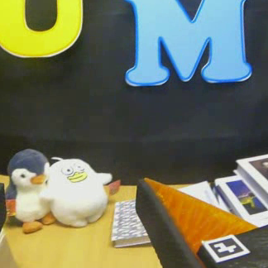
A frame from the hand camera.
Q: How far from the camera would you say the white plush duck @ 75,192 is? (Unit: centimeters) Use a full sentence.
A: The camera depth at the white plush duck @ 75,192 is 60.8cm.
Q: From the camera, how far is the plush penguin @ 28,185? (Unit: centimeters) Use a full sentence.
A: The distance from the camera to the plush penguin @ 28,185 is 57.4cm.
Q: At what distance from the camera does the small keyboard @ 129,225 appear? (Unit: centimeters) Use a full sentence.
A: The camera sees the small keyboard @ 129,225 at a depth of 60.0cm.
Q: So how far away from us is pixel 139,239 in this picture? (Unit: centimeters) Use a full sentence.
A: The depth of pixel 139,239 is 55.7cm.
Q: How far away from the viewer does pixel 4,260 sit? (Unit: centimeters) Use a full sentence.
A: Judging by eye, pixel 4,260 is 39.9cm from the camera.
Q: For the log: distance between pixel 139,239 and the small keyboard @ 129,225? (Unit: centimeters) Use a full sentence.
A: The distance separating pixel 139,239 and the small keyboard @ 129,225 is roughly 5.3cm.
Q: Distance from pixel 41,245 to pixel 4,260? (Unit: centimeters) Use a full sentence.
A: In the real scene, pixel 4,260 and pixel 41,245 are separated by 16.8cm, point to point.
